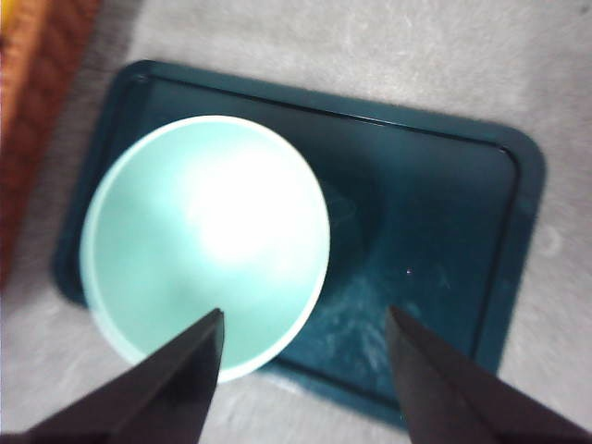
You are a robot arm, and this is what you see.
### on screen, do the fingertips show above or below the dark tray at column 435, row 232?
The fingertips appear below the dark tray at column 435, row 232 in the camera image.

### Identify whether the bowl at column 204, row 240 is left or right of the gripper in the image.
It's left for the bowl.

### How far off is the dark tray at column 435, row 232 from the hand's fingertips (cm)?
12.1 cm in a straight line.

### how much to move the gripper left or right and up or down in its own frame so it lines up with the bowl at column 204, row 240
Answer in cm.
It's 5.9 cm left and 2.8 cm down.

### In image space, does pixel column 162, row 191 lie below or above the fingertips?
Pixel column 162, row 191 appears above the fingertips in the picture.

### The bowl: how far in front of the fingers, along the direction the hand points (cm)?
Around 12.2 cm forward.

